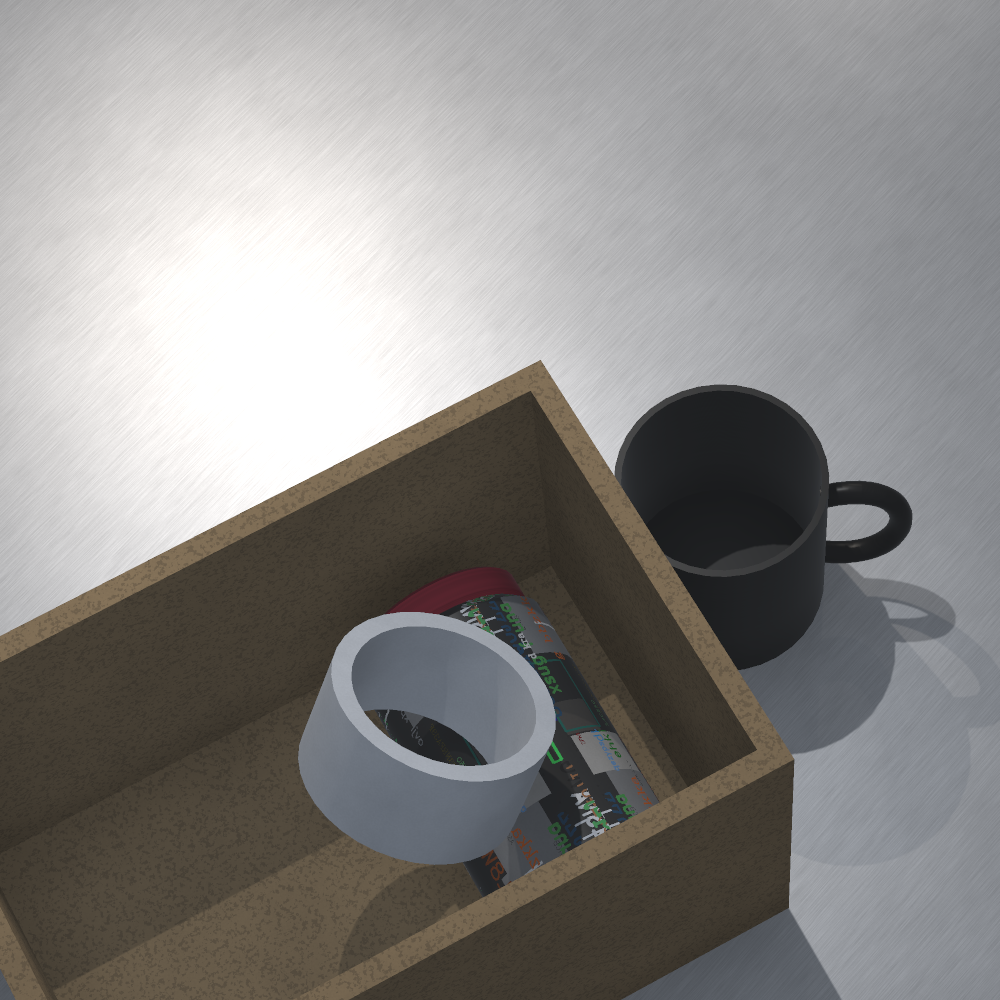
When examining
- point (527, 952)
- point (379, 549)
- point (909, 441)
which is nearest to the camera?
point (527, 952)

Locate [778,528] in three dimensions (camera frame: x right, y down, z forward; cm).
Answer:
(12.4, 1.3, 152.1)

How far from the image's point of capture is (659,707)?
4.733 feet

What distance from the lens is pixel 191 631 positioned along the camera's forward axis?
4.577 feet

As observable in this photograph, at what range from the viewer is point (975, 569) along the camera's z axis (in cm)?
151.1

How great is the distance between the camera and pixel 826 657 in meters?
1.497

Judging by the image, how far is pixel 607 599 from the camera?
1434 millimetres

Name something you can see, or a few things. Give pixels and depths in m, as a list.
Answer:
- mug [745, 510]: 1.526 m

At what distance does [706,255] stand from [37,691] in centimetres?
40.5

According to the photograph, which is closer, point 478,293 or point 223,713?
point 223,713

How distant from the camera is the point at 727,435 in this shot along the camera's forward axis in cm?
148.3

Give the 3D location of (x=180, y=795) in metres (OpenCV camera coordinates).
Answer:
(-0.139, 0.129, 1.484)

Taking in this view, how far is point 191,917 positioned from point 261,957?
0.118ft

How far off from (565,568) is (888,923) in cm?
20.8

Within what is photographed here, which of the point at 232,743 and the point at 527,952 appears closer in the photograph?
the point at 527,952

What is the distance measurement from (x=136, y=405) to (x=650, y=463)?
253 millimetres

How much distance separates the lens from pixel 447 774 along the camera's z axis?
1.305 meters

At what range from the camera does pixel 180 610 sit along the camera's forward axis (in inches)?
54.13
